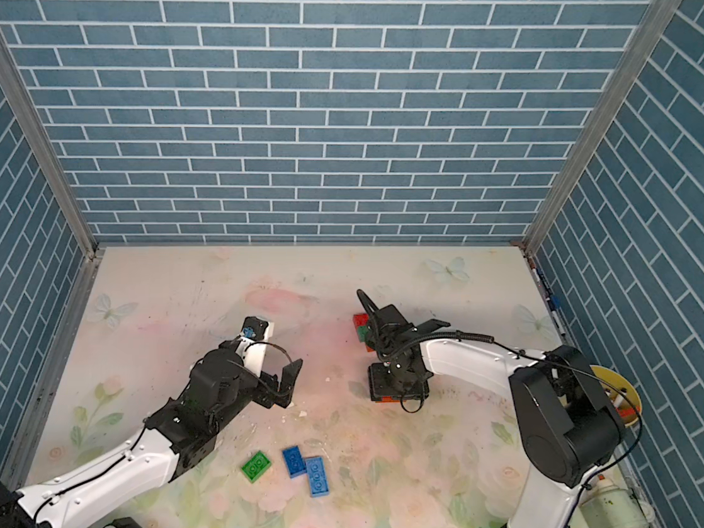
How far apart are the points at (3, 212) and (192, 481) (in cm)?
63.3
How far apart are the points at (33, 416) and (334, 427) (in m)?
0.632
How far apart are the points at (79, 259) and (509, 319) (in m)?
1.109
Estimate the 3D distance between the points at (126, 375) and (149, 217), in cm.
42.9
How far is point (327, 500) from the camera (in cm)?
83.0
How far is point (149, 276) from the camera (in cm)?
118.6
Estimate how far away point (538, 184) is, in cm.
113.2
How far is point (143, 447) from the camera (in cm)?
56.4
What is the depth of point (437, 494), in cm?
84.2
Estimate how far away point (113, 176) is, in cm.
110.3
